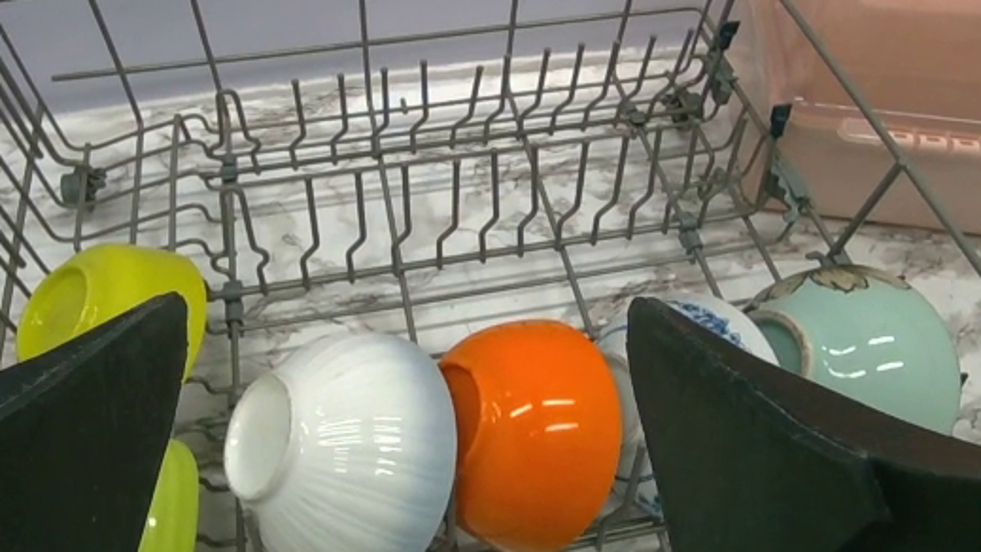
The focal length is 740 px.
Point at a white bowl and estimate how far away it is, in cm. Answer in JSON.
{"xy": [343, 439], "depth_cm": 30.4}
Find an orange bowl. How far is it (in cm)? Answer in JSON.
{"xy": [532, 382], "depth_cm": 33.7}
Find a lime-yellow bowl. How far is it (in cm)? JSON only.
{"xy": [106, 278], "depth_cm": 37.6}
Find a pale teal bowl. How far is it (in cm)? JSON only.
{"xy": [855, 329], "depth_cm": 35.0}
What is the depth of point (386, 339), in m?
0.349
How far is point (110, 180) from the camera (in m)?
0.571
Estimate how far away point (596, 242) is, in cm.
54.5
